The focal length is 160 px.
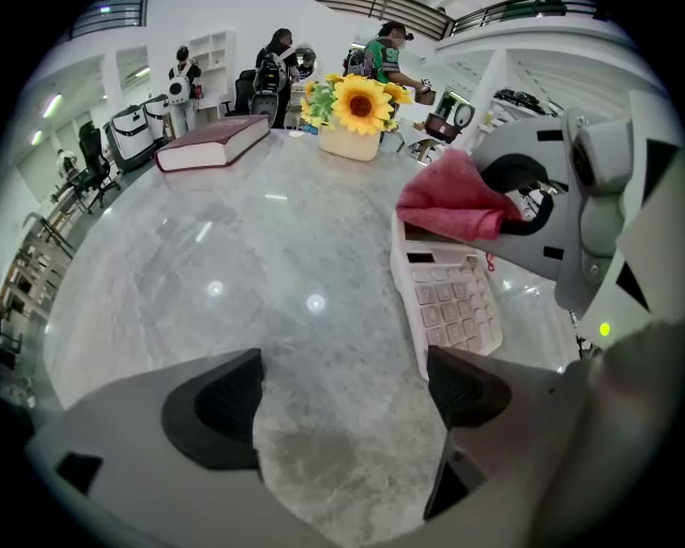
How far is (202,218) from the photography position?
0.468ft

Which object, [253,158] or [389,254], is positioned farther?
[253,158]

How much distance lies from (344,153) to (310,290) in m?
0.298

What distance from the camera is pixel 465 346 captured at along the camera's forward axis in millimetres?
113

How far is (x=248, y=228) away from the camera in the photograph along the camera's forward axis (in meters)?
0.149

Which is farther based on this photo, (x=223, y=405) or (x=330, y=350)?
(x=330, y=350)

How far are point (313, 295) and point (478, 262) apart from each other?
0.618 ft

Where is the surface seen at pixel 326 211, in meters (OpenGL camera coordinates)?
(-0.023, 0.073, -0.186)

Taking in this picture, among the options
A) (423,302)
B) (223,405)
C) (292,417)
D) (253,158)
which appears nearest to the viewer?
(223,405)

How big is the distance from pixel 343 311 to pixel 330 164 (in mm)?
266

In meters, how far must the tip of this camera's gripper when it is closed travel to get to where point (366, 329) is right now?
0.017

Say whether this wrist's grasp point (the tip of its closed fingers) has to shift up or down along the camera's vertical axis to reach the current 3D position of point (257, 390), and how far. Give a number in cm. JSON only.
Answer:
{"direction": "down", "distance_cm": 2.3}

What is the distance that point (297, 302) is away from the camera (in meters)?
0.122

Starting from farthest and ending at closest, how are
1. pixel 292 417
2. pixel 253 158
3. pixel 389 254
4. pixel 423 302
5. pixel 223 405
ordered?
pixel 253 158 > pixel 389 254 > pixel 423 302 > pixel 292 417 > pixel 223 405

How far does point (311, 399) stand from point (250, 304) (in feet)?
0.264

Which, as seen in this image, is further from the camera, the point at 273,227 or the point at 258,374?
the point at 273,227

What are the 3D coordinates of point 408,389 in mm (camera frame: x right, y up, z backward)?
(47, -88, -103)

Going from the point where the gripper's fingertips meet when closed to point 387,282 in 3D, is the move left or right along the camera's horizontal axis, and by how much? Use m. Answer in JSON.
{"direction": "right", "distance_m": 0.032}

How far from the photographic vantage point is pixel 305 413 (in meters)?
0.083

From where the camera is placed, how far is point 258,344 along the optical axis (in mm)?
99

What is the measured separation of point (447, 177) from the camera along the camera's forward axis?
0.304 ft

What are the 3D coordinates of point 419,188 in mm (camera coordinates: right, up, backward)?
(56, 65, -111)

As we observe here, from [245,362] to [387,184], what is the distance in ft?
1.017

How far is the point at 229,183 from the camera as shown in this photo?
0.597 feet

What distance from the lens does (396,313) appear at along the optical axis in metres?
0.135

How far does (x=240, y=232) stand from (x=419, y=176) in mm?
170

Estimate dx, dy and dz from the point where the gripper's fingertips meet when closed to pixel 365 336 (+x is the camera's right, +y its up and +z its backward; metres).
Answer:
(0.007, 0.005, -0.009)
